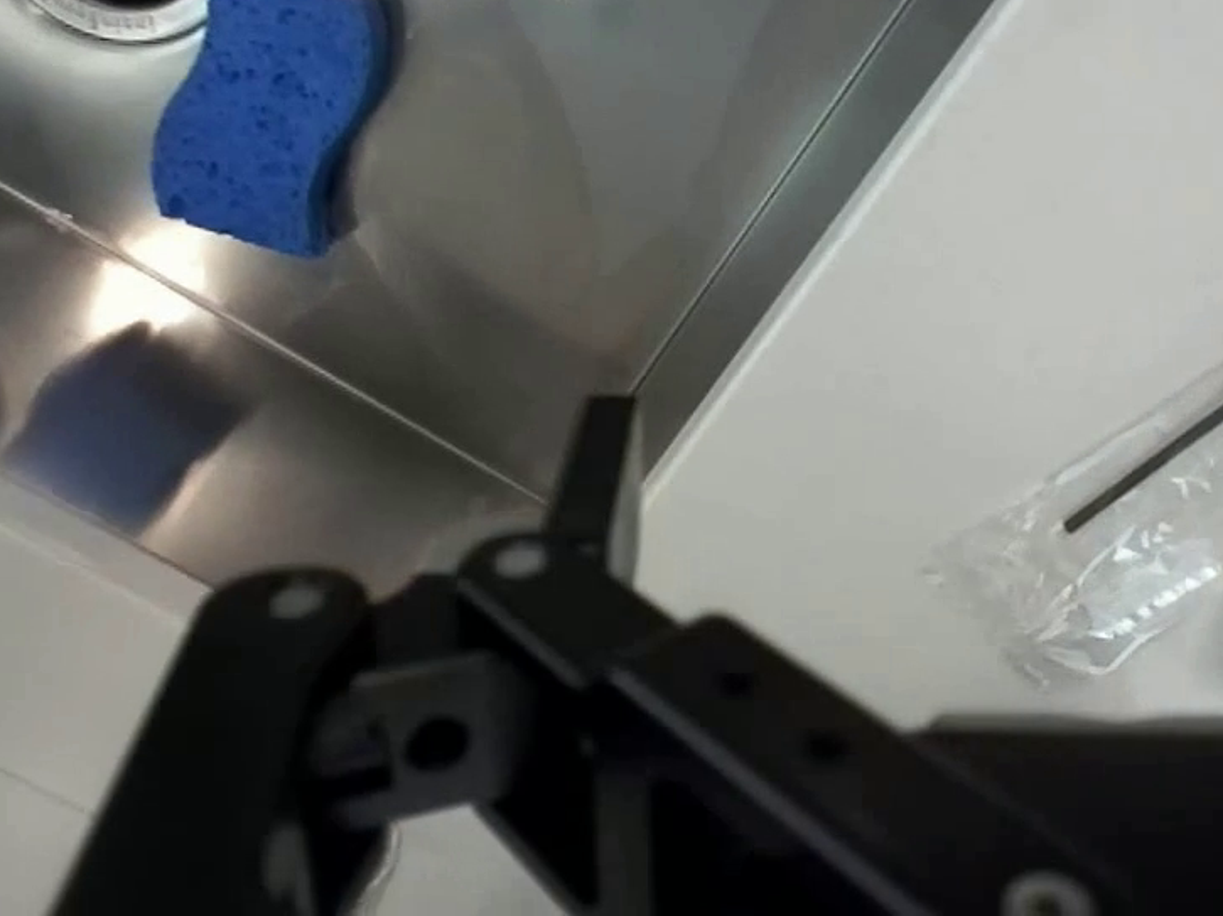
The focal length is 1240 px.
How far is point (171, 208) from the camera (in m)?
0.51
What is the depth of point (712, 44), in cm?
47.0
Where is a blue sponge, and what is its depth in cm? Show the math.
Pixel: (270, 98)
Edges: (184, 80), (362, 124)
Size in the image = sqrt((362 - 184)^2 + (124 - 80)^2) = 183 px
True size ≈ 7.4 cm
Distance from the camera = focal length * true size / size in the image = 1240 * 7.4 / 183 = 50.1 cm
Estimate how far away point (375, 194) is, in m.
0.51
